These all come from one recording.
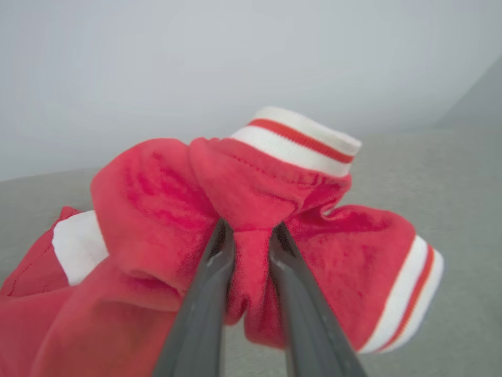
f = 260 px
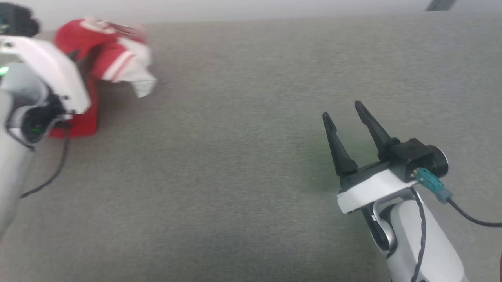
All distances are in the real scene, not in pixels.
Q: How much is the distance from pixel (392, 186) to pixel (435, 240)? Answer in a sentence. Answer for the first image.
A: They're about 3.4 inches apart.
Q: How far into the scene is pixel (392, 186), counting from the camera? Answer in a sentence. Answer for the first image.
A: Its depth is about 14.3 inches.
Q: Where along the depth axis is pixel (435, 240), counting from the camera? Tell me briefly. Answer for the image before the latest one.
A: Roughly 12.6 inches.
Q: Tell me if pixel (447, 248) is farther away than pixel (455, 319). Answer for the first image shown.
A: yep
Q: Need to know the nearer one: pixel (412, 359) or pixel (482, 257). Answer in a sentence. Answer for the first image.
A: Pixel (412, 359) is the nearer one.
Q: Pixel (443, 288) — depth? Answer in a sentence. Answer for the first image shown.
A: Pixel (443, 288) sits about 11.2 inches away.
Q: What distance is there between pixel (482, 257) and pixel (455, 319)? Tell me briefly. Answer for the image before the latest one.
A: roughly 4.1 inches
